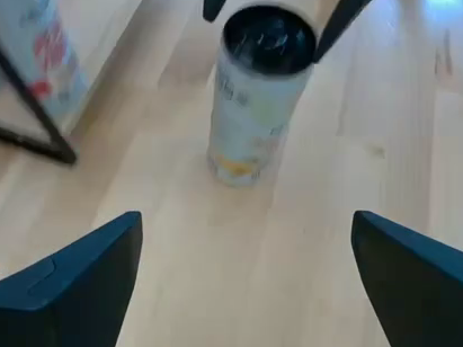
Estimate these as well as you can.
For the fingertips to be even with the canned beverage at [265, 61], the arm must advance eleven centimetres.
In the plane at right angles to the fingers, the tool must move to align with the canned beverage at [265, 61] by two centimetres right and four centimetres up.
